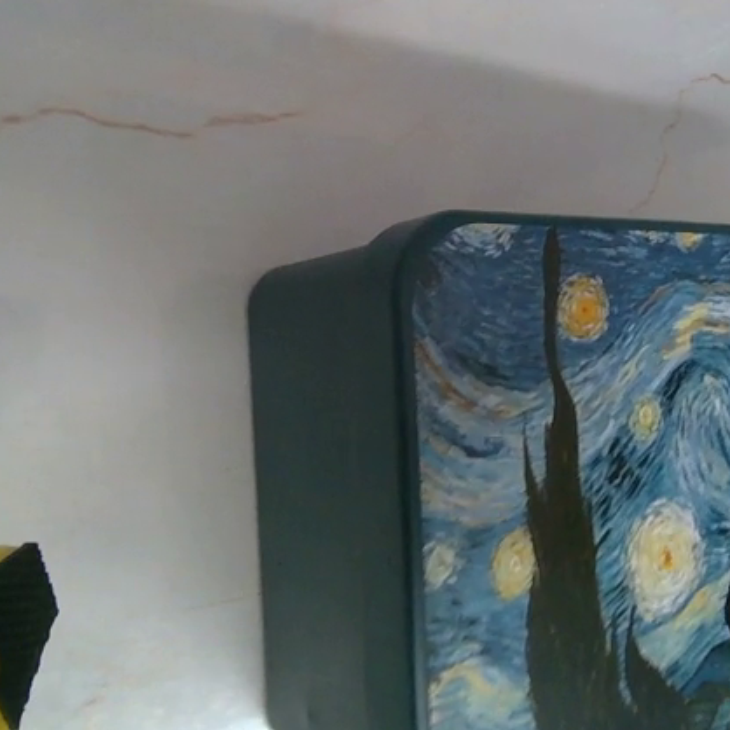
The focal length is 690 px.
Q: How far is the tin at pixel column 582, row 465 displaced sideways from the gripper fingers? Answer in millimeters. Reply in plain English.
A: Taken left-right from the claw, the tin at pixel column 582, row 465 is located 36 mm right.
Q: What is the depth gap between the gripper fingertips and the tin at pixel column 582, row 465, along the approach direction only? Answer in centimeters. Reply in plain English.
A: Measured along the approach axis, the fingertips are short of the tin at pixel column 582, row 465 by 3.3 cm.
